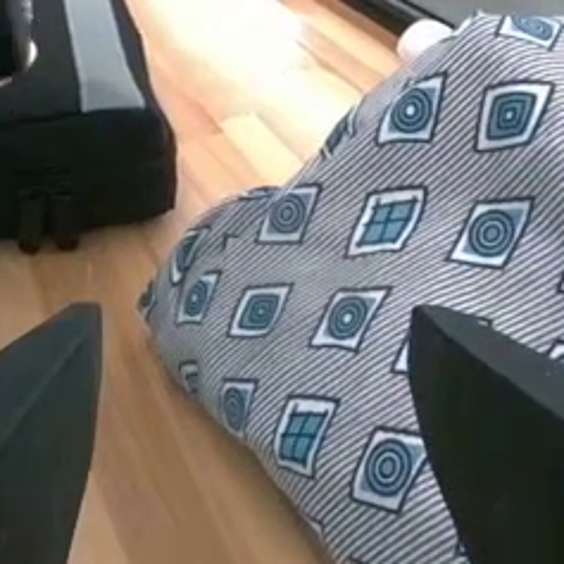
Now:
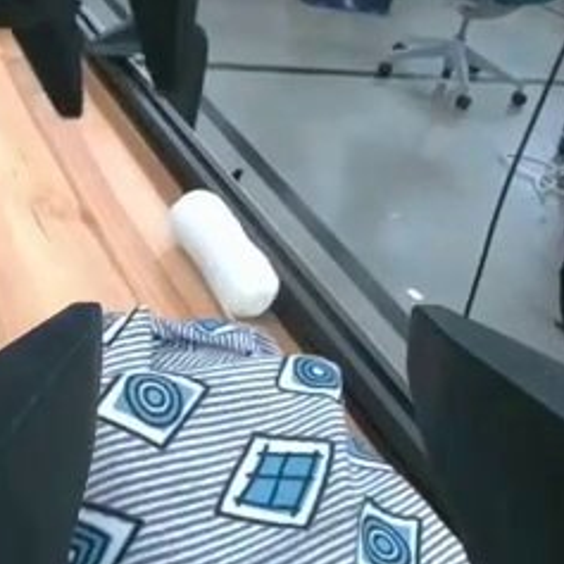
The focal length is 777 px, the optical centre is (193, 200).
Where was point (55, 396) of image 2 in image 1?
on the gripper
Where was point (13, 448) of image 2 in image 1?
on the gripper
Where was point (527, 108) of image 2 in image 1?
out of view
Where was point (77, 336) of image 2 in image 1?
on the gripper
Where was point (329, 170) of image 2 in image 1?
hidden
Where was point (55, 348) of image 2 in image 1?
on the gripper
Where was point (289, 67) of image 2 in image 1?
out of view
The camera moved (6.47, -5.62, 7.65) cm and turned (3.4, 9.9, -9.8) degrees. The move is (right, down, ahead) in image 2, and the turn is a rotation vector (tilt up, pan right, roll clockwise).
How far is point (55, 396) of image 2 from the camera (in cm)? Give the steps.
Same point in image 1: it moves with the camera, so can't triangulate
Depth by eye ~ 7.9 cm
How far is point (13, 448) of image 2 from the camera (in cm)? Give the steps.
Same point in image 1: it moves with the camera, so can't triangulate
Depth by eye ~ 6.6 cm
